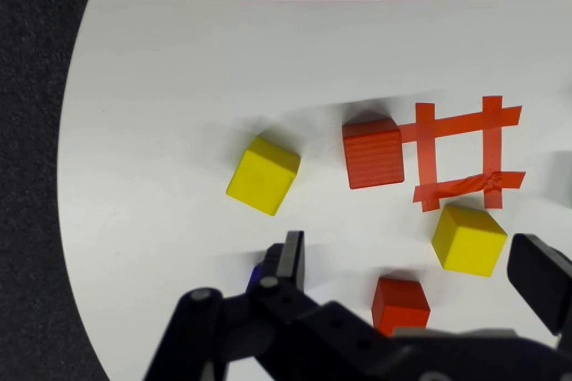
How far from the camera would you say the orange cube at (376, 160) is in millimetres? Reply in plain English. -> From the viewpoint of this photo, the orange cube at (376, 160) is 326 millimetres away.
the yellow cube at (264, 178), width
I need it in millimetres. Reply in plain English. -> Side to side, the width of the yellow cube at (264, 178) is about 49 millimetres.
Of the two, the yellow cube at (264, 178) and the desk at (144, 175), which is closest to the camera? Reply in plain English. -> The yellow cube at (264, 178) and the desk differ in depth, and the closer of them is the yellow cube.
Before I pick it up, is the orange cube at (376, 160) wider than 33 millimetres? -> Yes.
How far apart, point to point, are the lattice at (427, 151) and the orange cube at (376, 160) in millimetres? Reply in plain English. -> A straight line from the lattice to the orange cube at (376, 160) would be 77 millimetres long.
